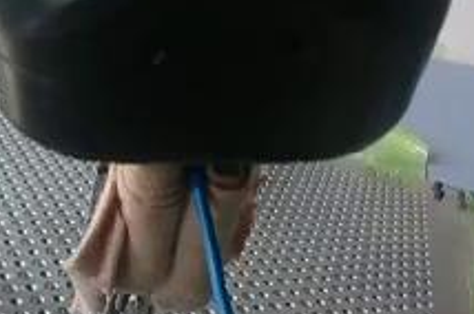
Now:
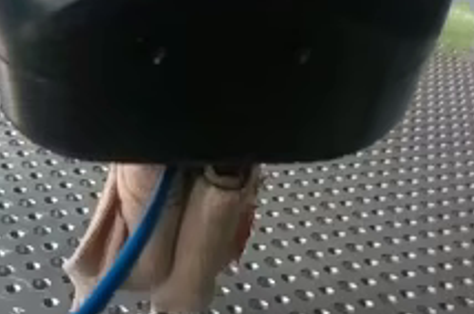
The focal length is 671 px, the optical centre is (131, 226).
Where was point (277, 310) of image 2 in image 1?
out of view
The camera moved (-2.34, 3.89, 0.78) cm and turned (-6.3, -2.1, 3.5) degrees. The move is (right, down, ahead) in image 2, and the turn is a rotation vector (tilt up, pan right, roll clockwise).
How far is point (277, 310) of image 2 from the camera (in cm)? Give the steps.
Match in image 1: out of view, so can't triangulate
Depth by eye: about 33.0 cm
